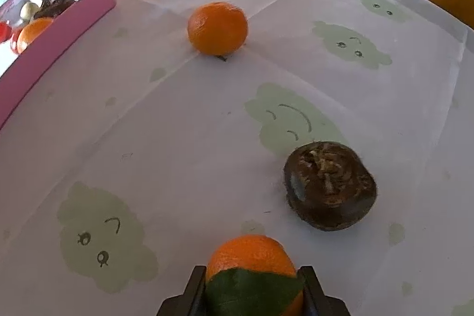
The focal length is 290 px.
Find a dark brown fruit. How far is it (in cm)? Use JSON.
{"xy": [332, 190], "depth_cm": 12.2}
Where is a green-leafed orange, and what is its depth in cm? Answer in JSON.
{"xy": [252, 283], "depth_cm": 9.3}
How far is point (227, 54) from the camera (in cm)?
17.6
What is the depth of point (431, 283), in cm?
13.1
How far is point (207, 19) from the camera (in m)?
0.149
